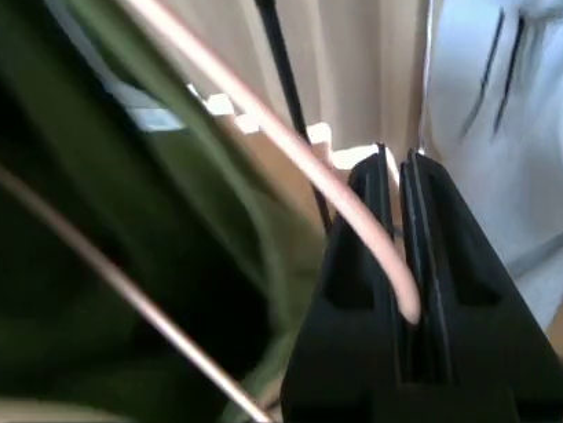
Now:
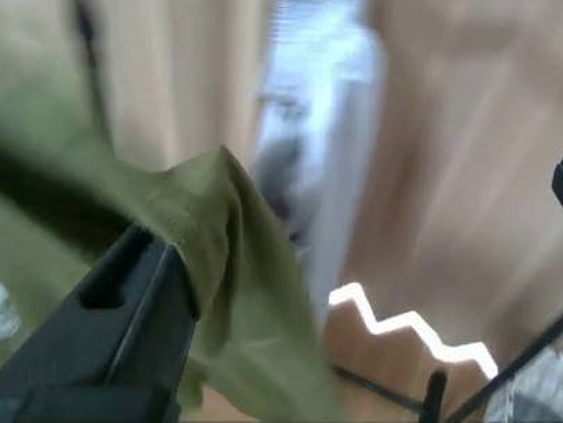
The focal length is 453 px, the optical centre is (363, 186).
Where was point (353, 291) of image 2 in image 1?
hidden
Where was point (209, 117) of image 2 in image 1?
[362, 44]
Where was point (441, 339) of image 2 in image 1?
out of view
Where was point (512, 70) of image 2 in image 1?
out of view
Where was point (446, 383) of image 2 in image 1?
out of view
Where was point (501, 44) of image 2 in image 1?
out of view
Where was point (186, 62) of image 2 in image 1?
out of view
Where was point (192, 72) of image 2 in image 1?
out of view
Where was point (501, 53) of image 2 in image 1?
out of view
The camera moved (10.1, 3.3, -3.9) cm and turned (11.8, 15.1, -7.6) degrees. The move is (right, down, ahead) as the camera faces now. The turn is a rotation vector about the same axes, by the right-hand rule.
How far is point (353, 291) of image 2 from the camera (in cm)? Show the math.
In image 1: hidden, so can't triangulate
Estimated depth: about 112.6 cm
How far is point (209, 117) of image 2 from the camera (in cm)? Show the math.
In image 1: (362, 44)
Lens distortion: small
Corrected for the turn = (362, 44) rotated by (-11.8, -15.1, 7.6) degrees = (255, 132)
Disparity in x = 255 - 209 = 46 px
Pixels from centre = 255 - 363 = -108 px
Depth = (focal length * move right - pixels from centre * move ahead) / disparity = (453 * 10.1 - (-108) * (-3.9)) / 46 = (4575.3 - 421.2) / 46 = 4154.1 / 46 = 90.3 cm
